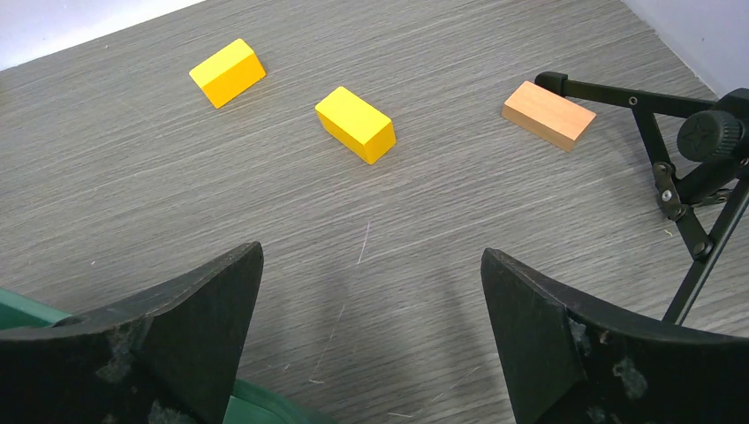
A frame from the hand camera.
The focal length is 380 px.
<question>Camera-to-orange brick range? Report lengths in inches. No need to be exact. Leave out the unit.</question>
<answer>9</answer>
<question>open gripper how much for the orange brick? Report lengths in inches. No need to be exact. Leave out the unit.</question>
<answer>1</answer>
<question>What distance separates the orange brick seen at [548, 116] from the microphone tripod seen at [690, 177]? Report lengths in inches. No need to be exact. Leave out the unit.</question>
<answer>3</answer>
